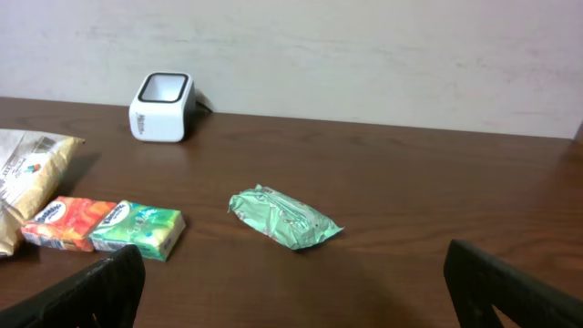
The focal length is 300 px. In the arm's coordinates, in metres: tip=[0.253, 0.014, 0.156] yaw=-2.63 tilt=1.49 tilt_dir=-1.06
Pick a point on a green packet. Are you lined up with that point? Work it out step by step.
Green packet: at (280, 217)
Where the gripper would land, going straight down: below the image
Error right in the image ≈ -0.006 m
Error up in the image ≈ 0.174 m
Image right, in the arm's axes = (cos(yaw), sin(yaw)) = (cos(-2.63), sin(-2.63)) = (-0.872, -0.490)
Image up, in the arm's axes = (-sin(yaw), cos(yaw)) = (0.490, -0.872)
Move = error right × image right + error up × image up = -0.006 × (-0.872, -0.490) + 0.174 × (0.490, -0.872) = (0.090, -0.149) m
New position = tip + move = (0.253, 0.014) + (0.090, -0.149) = (0.343, -0.135) m
Length of the move = √(0.090² + (-0.149)²) = 0.174 m
Lined up (within 0.02 m)? 0.174 ≥ 0.02, so no
